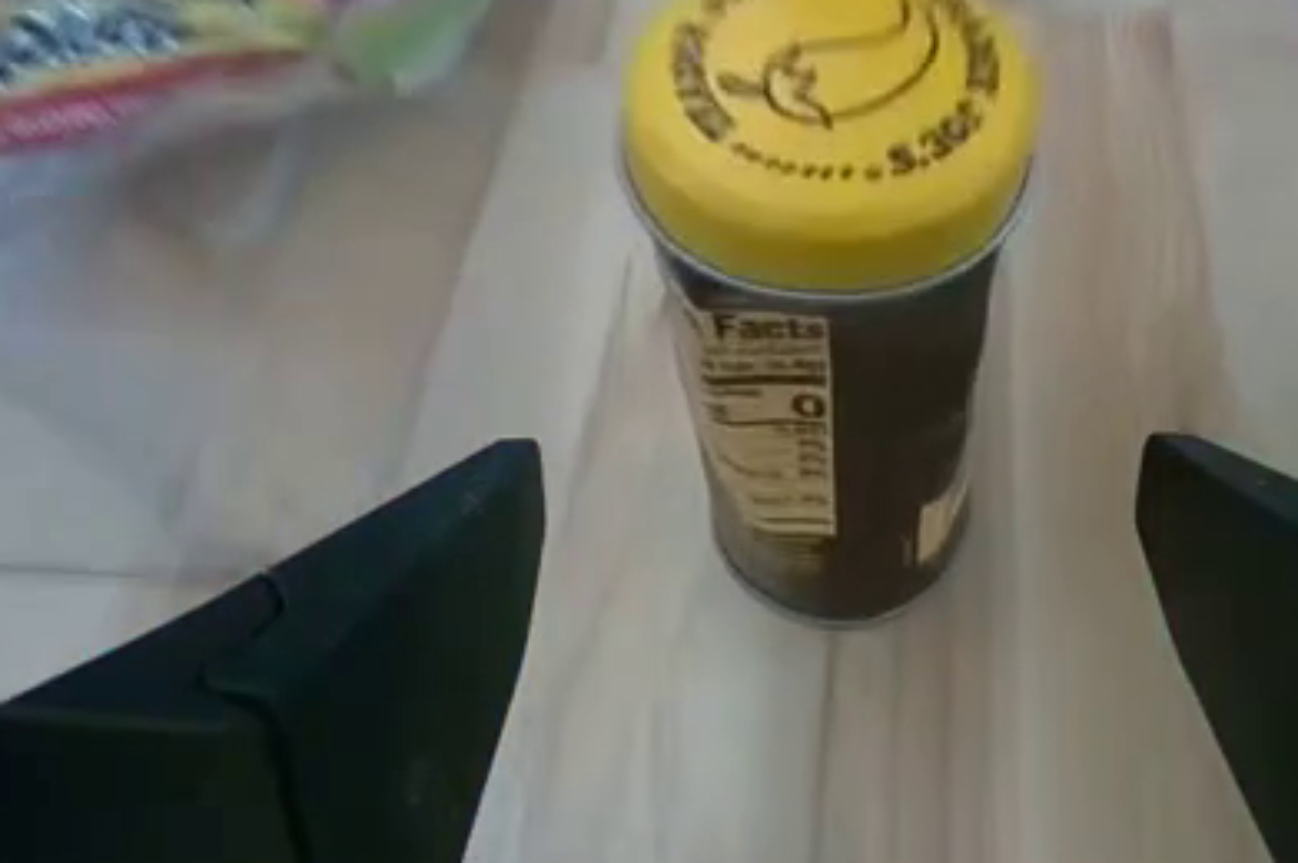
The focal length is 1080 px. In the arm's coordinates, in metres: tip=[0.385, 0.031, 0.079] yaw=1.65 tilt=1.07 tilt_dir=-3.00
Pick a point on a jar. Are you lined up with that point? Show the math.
Jar: at (824, 290)
Spot straight below the gripper: (884, 782)
Error right in the picture ≈ -0.001 m
Error up in the picture ≈ 0.019 m
Picture right, in the arm's axes = (cos(yaw), sin(yaw)) = (cos(1.65), sin(1.65)) = (-0.079, 0.997)
Picture up, in the arm's axes = (-sin(yaw), cos(yaw)) = (-0.997, -0.079)
Move = error right * picture right + error up * picture up = -0.001 * (-0.079, 0.997) + 0.019 * (-0.997, -0.079) = (-0.019, -0.002) m
Target = tip + move = (0.385, 0.031) + (-0.019, -0.002) = (0.366, 0.029) m
Distance to move = sqrt((-0.019)^2 + (-0.002)^2) = 0.019 m
Lined up (within 0.02 m)? 0.019 < 0.02, so yes
